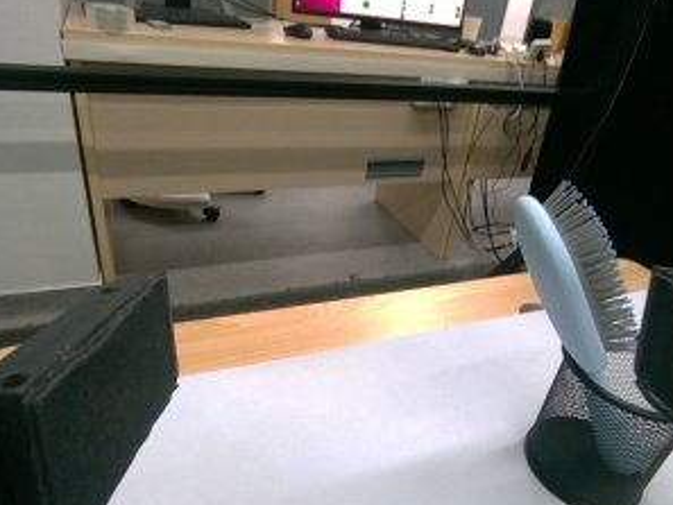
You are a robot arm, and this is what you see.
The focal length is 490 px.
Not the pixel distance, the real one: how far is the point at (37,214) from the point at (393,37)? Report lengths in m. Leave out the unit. 1.17
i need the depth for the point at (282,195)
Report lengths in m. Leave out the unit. 2.27
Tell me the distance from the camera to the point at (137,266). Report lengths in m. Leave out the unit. 1.65
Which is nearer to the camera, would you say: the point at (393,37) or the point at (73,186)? point at (73,186)
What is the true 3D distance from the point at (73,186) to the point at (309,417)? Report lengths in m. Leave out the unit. 1.14
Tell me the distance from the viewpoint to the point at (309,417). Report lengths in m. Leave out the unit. 0.37
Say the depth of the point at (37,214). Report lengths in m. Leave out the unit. 1.27
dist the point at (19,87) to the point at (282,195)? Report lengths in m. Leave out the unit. 1.44
